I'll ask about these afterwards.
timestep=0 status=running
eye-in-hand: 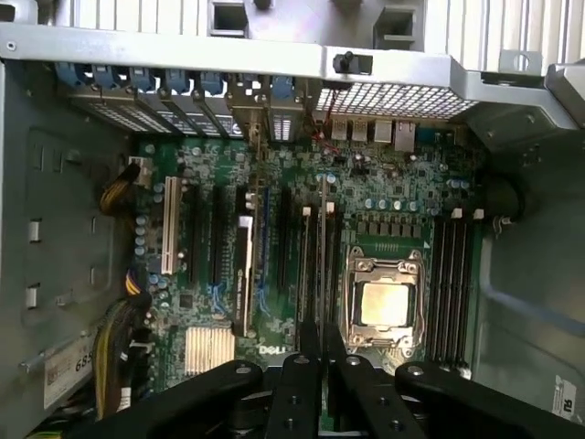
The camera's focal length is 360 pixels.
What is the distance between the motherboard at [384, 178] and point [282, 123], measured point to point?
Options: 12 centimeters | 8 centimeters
12 centimeters
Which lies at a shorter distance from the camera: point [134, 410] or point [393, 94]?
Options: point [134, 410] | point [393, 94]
point [134, 410]
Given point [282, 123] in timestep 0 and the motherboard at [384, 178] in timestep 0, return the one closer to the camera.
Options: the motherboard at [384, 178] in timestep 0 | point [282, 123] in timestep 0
point [282, 123] in timestep 0
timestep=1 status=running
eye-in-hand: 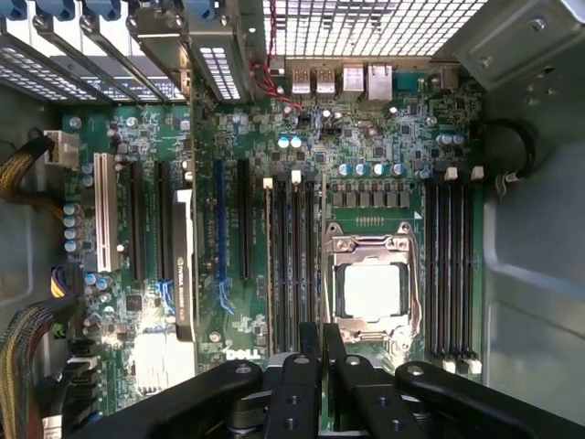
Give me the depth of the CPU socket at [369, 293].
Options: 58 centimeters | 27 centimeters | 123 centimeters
27 centimeters
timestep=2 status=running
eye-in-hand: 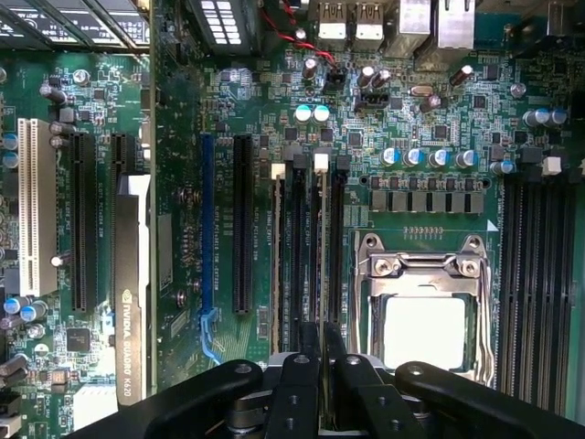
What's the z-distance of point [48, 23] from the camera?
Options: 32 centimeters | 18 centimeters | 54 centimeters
18 centimeters
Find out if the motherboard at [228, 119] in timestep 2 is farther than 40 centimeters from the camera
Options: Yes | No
No
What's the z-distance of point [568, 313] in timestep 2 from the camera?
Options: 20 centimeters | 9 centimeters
20 centimeters
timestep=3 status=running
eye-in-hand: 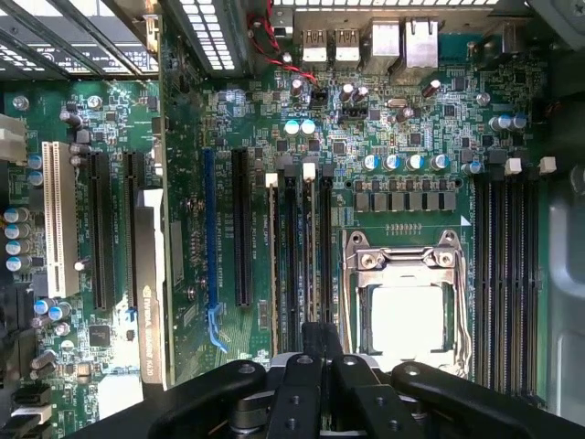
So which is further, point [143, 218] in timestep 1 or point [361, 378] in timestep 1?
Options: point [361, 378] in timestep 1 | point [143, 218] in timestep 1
point [143, 218] in timestep 1
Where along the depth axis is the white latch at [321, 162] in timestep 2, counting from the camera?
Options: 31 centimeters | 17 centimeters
17 centimeters
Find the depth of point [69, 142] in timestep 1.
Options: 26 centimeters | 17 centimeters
26 centimeters
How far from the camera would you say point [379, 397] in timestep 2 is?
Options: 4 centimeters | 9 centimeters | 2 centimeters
9 centimeters
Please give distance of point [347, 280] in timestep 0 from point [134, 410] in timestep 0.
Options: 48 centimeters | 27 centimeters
27 centimeters
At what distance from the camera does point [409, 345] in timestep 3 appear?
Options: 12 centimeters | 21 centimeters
21 centimeters
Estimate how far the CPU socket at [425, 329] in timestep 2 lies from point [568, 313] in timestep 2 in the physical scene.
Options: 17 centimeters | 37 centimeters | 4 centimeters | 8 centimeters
8 centimeters
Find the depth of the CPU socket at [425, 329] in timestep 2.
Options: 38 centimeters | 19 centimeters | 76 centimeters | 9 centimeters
19 centimeters
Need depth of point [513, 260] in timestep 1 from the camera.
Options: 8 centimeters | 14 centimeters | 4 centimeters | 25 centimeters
25 centimeters
